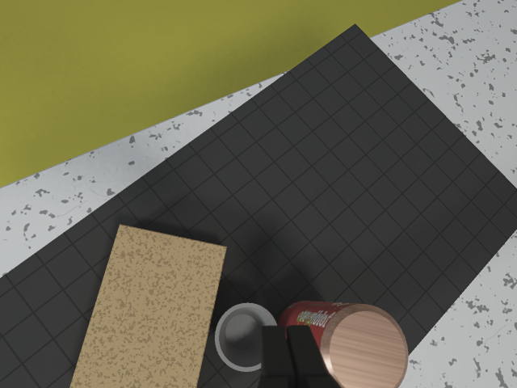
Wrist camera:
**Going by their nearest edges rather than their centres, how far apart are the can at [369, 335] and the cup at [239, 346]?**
0.006 m

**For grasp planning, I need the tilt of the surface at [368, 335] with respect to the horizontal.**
0°

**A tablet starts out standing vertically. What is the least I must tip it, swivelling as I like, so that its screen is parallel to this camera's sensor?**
72°

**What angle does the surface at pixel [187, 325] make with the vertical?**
90°

